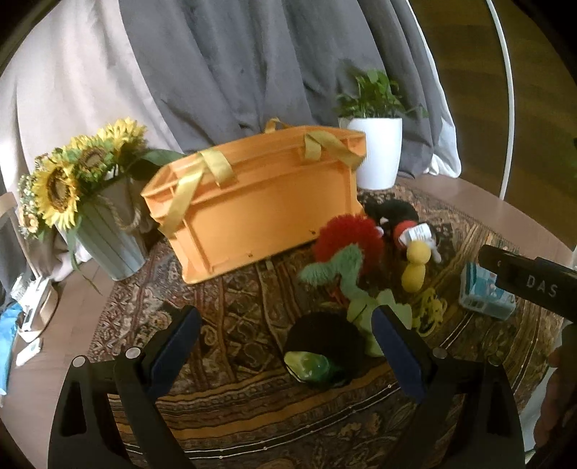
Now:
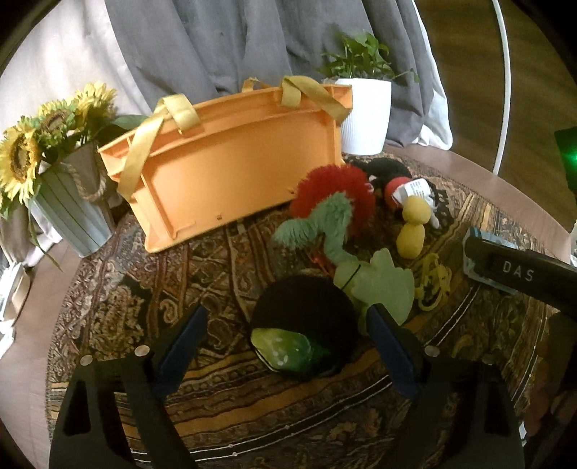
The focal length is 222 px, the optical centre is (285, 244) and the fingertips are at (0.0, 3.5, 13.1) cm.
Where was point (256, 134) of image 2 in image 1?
[282, 184]
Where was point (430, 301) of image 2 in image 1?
[426, 329]
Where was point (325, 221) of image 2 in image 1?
[341, 266]
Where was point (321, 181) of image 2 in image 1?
[339, 229]
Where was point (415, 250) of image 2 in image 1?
[416, 286]
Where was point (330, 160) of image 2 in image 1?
[346, 206]
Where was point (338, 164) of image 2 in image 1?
[353, 212]
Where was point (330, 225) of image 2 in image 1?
[345, 269]
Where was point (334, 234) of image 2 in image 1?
[349, 276]
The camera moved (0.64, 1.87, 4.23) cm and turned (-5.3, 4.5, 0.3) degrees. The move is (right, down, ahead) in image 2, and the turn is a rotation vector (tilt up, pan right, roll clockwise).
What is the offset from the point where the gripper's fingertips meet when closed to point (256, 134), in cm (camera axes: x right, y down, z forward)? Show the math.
In image 1: (282, 184)
Lens distortion: too large to triangulate
Estimated depth ≈ 20.8 cm
Right of the camera ≈ -3.1 cm
Down from the camera ≈ -11.4 cm
Offset = (right, down, depth) − fingertips = (-3.1, -11.4, 20.8) − (0.0, 3.5, 13.1) = (-3.1, -14.9, 7.7) cm
Would closing now pinch that exact spot? no
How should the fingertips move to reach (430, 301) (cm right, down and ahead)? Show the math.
In image 1: (426, 329)
Lens distortion: too large to triangulate
Estimated depth ≈ 14.2 cm
Right of the camera ≈ 11.3 cm
Down from the camera ≈ 4.4 cm
Offset = (right, down, depth) − fingertips = (11.3, 4.4, 14.2) − (0.0, 3.5, 13.1) = (11.3, 0.9, 1.1) cm
Would closing now pinch that exact spot? no
